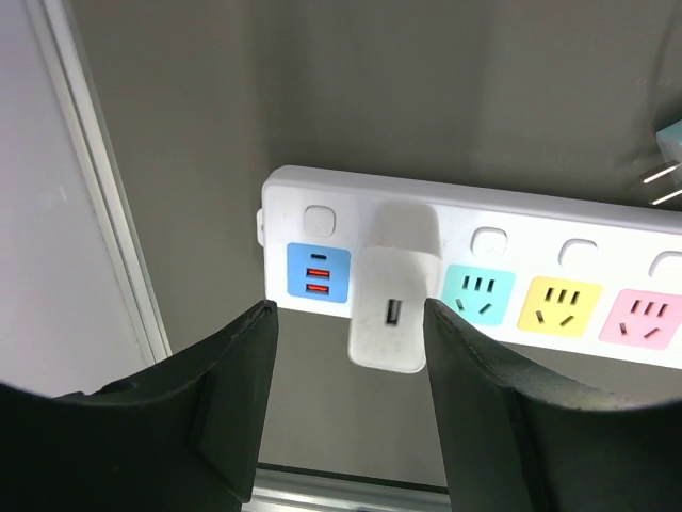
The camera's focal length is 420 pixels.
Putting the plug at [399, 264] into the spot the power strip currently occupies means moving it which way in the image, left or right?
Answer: right
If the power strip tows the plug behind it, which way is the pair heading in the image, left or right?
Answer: right
